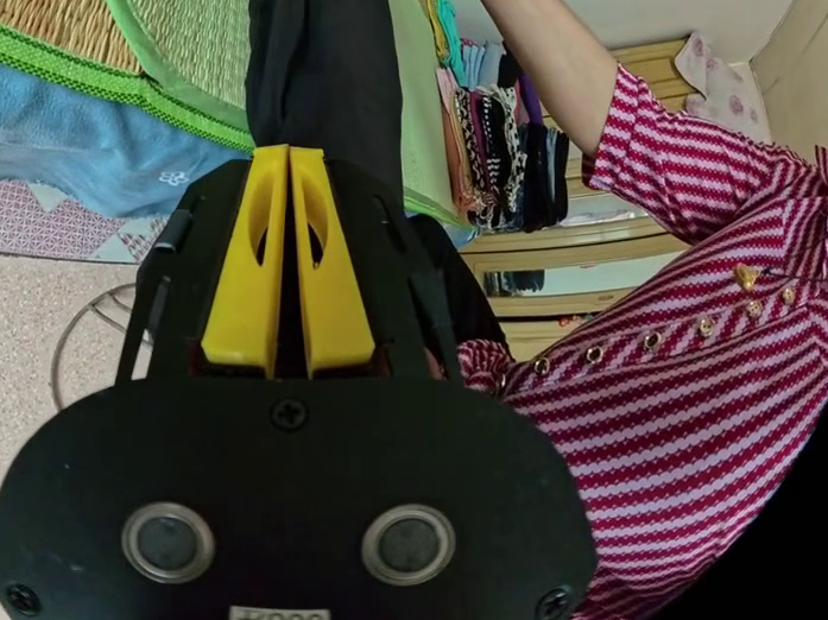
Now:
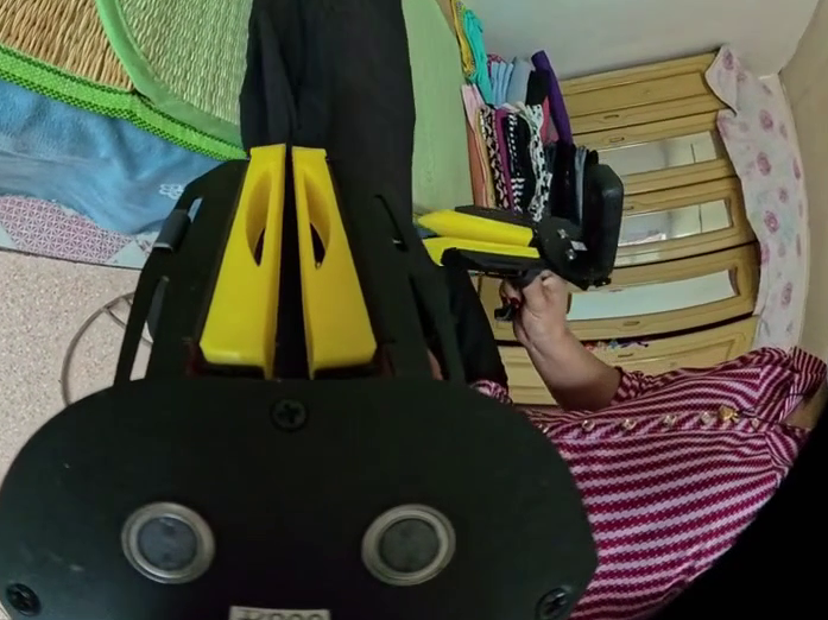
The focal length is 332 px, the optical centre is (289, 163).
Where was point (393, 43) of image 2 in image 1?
[380, 26]
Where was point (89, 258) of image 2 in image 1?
[71, 254]
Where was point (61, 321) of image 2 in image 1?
[46, 322]
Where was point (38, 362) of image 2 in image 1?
[26, 367]
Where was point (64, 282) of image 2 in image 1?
[47, 281]
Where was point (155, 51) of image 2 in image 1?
[161, 31]
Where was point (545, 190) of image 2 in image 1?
[521, 170]
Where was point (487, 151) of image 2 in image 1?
[463, 133]
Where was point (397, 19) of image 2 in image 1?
[382, 2]
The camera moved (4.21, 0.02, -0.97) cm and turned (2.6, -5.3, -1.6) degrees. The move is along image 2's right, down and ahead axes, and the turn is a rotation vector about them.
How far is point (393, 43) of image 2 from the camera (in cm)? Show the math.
Match in image 1: (380, 26)
Lens distortion: too large to triangulate
Estimated depth: about 67.2 cm
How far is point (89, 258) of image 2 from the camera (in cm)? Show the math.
Match in image 1: (71, 254)
Lens distortion: too large to triangulate
Estimated depth: about 92.7 cm
